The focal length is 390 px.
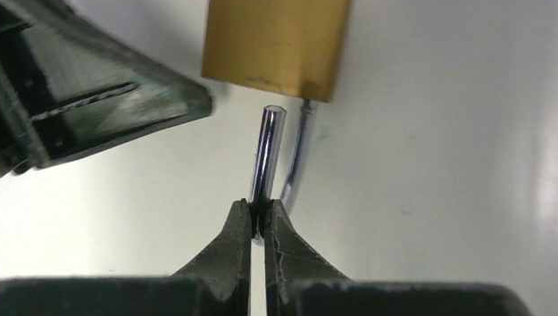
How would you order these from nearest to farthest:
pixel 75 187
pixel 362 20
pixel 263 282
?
pixel 263 282 < pixel 362 20 < pixel 75 187

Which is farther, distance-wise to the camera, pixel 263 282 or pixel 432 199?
pixel 432 199

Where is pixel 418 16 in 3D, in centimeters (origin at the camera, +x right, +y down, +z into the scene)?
(5.5, -5.6, 15.5)

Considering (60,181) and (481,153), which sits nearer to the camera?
(481,153)

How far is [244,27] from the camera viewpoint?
172 mm

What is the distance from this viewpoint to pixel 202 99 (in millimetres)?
183

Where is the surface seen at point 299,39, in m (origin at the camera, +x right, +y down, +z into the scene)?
(0.008, -0.050, 0.163)

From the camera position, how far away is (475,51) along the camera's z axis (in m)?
0.15

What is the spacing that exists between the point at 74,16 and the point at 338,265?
17.4cm

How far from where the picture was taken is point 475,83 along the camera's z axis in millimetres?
150

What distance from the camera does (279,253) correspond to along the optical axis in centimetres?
9.1

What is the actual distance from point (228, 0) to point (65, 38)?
7.2cm

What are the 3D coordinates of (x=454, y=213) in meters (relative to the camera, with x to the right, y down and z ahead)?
(0.073, 0.023, 0.163)

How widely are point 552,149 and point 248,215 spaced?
0.11m

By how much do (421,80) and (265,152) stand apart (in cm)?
7.6

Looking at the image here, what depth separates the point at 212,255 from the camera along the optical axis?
0.291 ft

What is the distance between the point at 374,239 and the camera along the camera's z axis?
7.17 inches

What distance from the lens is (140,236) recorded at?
0.27 meters

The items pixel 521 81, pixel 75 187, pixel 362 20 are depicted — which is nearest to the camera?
pixel 521 81

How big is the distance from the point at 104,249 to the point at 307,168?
19.0cm

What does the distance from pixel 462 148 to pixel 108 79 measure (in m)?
0.16

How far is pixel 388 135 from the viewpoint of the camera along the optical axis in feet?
0.56

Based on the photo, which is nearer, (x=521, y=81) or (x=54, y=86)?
(x=521, y=81)
